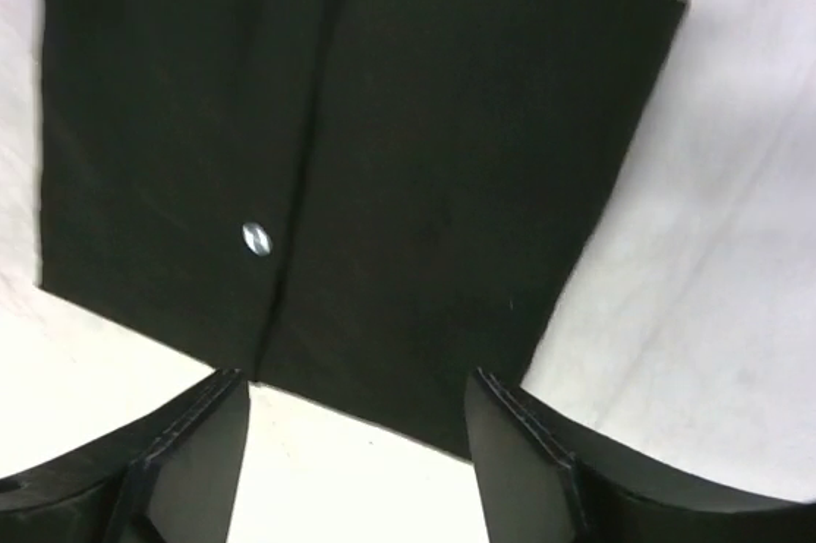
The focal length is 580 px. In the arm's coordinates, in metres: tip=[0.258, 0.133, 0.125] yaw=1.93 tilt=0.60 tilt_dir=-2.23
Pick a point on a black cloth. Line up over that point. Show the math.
Black cloth: at (421, 117)
Going straight down, the gripper lands at: (443, 260)
Gap right in the picture: about -0.012 m
Gap up in the picture: about 0.060 m
Picture right, in the arm's axes = (cos(yaw), sin(yaw)) = (cos(1.93), sin(1.93)) = (-0.352, 0.936)
Picture up, in the arm's axes = (-sin(yaw), cos(yaw)) = (-0.936, -0.352)
Move = gap right * picture right + gap up * picture up = -0.012 * (-0.352, 0.936) + 0.060 * (-0.936, -0.352) = (-0.052, -0.032) m
Target = tip + move = (0.258, 0.133) + (-0.052, -0.032) = (0.206, 0.101) m
Length of the move = sqrt((-0.052)^2 + (-0.032)^2) = 0.061 m
Already lined up (within 0.02 m)? 0.061 >= 0.02, so no
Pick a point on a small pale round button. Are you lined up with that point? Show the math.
Small pale round button: at (258, 239)
Going straight down, the gripper lands at: (443, 260)
Gap right in the picture: about -0.089 m
Gap up in the picture: about 0.002 m
Picture right, in the arm's axes = (cos(yaw), sin(yaw)) = (cos(1.93), sin(1.93)) = (-0.352, 0.936)
Picture up, in the arm's axes = (-sin(yaw), cos(yaw)) = (-0.936, -0.352)
Move = gap right * picture right + gap up * picture up = -0.089 * (-0.352, 0.936) + 0.002 * (-0.936, -0.352) = (0.029, -0.084) m
Target = tip + move = (0.258, 0.133) + (0.029, -0.084) = (0.287, 0.049) m
Length of the move = sqrt(0.029^2 + (-0.084)^2) = 0.089 m
Lined up (within 0.02 m)? 0.089 >= 0.02, so no
